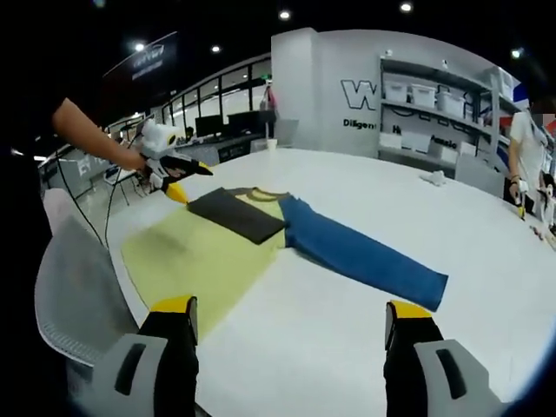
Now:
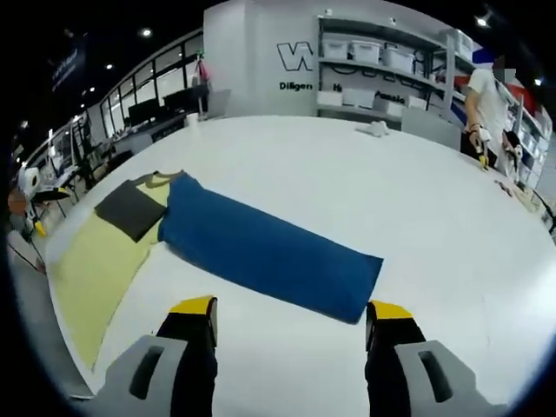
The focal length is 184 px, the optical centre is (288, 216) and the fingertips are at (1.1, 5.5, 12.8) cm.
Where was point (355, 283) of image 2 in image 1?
[431, 291]
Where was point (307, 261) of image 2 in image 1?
[402, 272]
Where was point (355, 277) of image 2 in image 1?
[431, 287]
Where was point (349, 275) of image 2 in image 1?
[427, 286]
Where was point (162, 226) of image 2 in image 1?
[290, 235]
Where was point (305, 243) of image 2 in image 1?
[397, 259]
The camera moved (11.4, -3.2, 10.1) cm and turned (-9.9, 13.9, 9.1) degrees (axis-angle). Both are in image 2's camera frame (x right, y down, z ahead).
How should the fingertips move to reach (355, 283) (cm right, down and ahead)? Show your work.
In image 1: (431, 291)
Lens distortion: too large to triangulate
Estimated depth ~ 18.0 cm
Right of the camera ~ 7.2 cm
Down from the camera ~ 7.2 cm
Offset = (right, down, depth) - fingertips = (7.2, 7.2, 18.0) - (1.1, 5.5, 12.8) = (6.1, 1.7, 5.2) cm
Would closing now pinch that exact spot? no
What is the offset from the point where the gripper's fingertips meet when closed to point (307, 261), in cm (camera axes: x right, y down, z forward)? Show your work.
In image 1: (402, 272)
Lens distortion: too large to triangulate
Estimated depth ~ 20.7 cm
Right of the camera = (x - centre x) * depth / focal length = (307 - 288) * 20.7 / 184 = 2.1 cm
Down from the camera = (y - centre y) * depth / focal length = (261 - 216) * 20.7 / 184 = 5.1 cm
Offset = (right, down, depth) - fingertips = (2.1, 5.1, 20.7) - (1.1, 5.5, 12.8) = (1.0, -0.4, 7.9) cm
Would closing now pinch that exact spot? no
